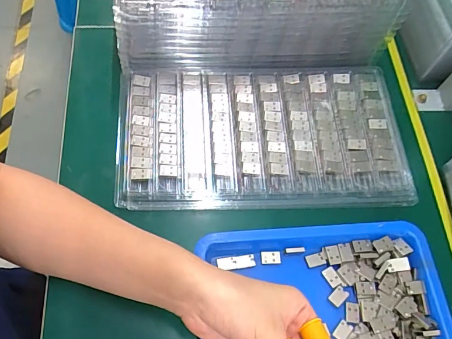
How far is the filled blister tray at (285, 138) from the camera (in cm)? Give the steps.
Endpoints: (117, 142), (400, 137)
True span ≈ 30.2 cm
Span in the image = √((400 − 117)² + (142 − 137)²) = 283 px
Focal length ≈ 370 px
Depth = focal length × true span ÷ span in the image = 370 × 30.2 ÷ 283 = 39.5 cm
